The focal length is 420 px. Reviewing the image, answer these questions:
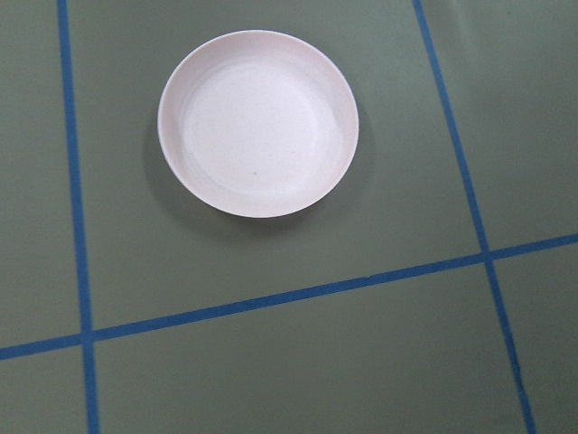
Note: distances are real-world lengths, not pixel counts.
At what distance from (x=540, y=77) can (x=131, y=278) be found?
0.517 metres

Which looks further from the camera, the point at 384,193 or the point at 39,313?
the point at 384,193

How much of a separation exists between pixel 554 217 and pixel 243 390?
1.258 feet

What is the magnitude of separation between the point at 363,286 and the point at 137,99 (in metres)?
0.302

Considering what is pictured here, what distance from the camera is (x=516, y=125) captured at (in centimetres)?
48.5

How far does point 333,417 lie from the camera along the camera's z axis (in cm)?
39.5

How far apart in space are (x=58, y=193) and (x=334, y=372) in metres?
0.318

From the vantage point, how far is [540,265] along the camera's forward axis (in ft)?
1.487

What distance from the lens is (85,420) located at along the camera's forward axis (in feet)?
1.210

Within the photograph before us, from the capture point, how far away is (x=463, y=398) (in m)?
0.414

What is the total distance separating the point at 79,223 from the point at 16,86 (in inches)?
6.24

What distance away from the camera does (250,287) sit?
410 millimetres

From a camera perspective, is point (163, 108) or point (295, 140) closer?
point (163, 108)

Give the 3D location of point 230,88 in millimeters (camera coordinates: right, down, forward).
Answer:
(-62, -139, 445)

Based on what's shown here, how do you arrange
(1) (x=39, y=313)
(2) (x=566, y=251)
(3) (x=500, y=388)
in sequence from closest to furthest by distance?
1. (1) (x=39, y=313)
2. (3) (x=500, y=388)
3. (2) (x=566, y=251)

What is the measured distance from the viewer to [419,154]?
46.3 cm

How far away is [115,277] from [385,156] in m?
0.302

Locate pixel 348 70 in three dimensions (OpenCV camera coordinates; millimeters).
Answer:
(67, -168, 473)

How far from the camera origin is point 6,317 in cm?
37.8

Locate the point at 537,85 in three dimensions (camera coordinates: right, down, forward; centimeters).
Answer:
(29.8, -16.0, 50.0)

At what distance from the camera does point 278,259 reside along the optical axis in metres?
0.419

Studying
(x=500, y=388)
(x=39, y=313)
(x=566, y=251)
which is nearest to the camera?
(x=39, y=313)

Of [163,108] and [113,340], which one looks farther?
[163,108]
